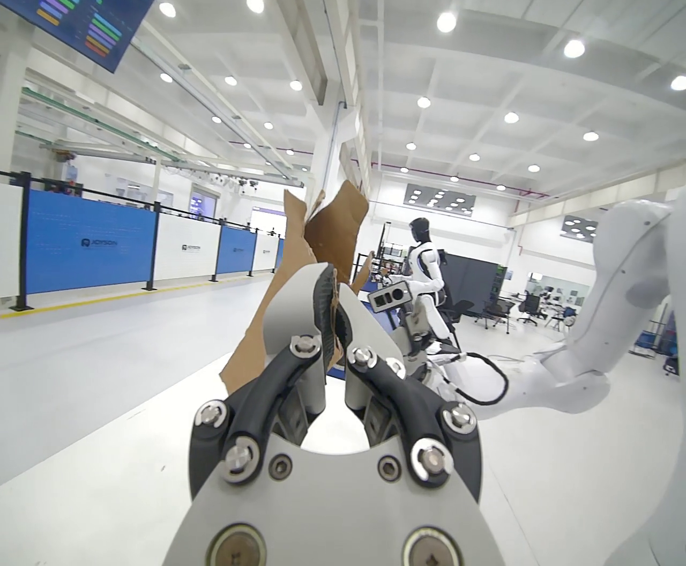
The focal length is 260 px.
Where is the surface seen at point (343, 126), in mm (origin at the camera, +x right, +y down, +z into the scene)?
(193, -3249, 5005)

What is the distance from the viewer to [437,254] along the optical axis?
7.563ft

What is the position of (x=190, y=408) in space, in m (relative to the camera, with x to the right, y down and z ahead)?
(-0.292, 0.241, 0.509)

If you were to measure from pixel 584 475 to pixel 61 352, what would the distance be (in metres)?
3.59

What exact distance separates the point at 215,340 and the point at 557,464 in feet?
9.10

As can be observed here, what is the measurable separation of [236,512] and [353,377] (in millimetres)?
50

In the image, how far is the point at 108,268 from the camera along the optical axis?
2721mm

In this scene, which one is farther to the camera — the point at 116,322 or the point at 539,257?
the point at 539,257

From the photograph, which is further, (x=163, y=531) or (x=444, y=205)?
(x=444, y=205)

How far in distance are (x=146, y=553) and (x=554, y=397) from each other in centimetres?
57.6

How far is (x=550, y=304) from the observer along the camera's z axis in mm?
5782

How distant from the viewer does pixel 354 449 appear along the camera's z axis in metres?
0.50

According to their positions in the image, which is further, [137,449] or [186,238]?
[186,238]

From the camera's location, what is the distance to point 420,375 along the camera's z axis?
0.36 metres

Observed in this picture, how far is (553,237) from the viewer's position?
5.99 m

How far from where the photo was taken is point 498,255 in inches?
259.93

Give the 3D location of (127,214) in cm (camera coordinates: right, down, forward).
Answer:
(-232.5, -85.2, 277.5)

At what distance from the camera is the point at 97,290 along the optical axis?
2.88 metres

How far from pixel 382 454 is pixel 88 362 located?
2297 millimetres

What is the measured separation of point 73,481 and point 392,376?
0.49 metres

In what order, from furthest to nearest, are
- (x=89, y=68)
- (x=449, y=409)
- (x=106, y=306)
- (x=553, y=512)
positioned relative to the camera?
(x=89, y=68)
(x=106, y=306)
(x=553, y=512)
(x=449, y=409)

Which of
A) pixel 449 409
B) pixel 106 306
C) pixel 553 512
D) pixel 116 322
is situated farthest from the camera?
pixel 106 306

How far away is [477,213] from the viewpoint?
6.77 meters
